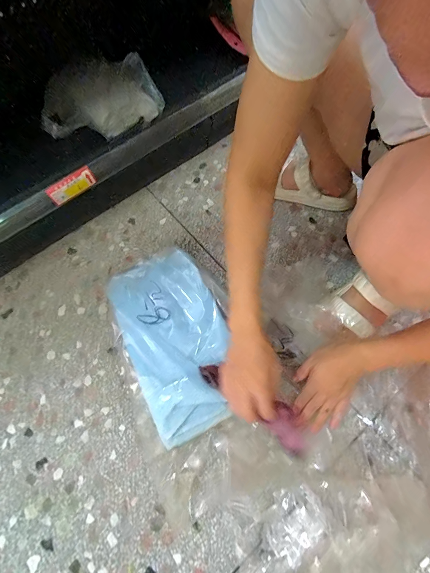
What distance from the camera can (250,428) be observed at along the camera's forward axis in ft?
1.607

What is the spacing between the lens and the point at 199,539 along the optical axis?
1.483ft

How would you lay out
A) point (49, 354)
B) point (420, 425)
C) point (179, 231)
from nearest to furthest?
1. point (420, 425)
2. point (49, 354)
3. point (179, 231)

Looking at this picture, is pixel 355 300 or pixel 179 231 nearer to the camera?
pixel 355 300

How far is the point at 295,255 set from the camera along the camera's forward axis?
24.95 inches

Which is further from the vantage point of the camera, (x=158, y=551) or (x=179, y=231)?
(x=179, y=231)

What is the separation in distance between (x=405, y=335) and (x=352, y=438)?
0.236m

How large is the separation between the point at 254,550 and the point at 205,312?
391 mm

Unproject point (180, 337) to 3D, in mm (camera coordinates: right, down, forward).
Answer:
(-64, 95, 511)

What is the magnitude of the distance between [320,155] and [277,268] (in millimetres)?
254

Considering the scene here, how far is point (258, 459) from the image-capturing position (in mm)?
466

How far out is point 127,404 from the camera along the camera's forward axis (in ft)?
1.745

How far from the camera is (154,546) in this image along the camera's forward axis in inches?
17.73

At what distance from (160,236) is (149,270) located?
0.471 ft

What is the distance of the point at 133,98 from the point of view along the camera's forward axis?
591 millimetres

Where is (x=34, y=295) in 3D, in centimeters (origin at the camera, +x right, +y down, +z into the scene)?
(-41.7, 2.1, 63.1)

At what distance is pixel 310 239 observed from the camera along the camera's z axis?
65.2 cm

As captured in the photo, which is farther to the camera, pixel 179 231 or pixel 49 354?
pixel 179 231

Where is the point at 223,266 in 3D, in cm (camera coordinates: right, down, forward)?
(1.9, -4.7, 63.1)

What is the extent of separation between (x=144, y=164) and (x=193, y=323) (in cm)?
39.7

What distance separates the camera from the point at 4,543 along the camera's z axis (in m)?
0.461

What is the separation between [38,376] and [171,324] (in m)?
0.307

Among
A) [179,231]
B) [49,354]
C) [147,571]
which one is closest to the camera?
[147,571]
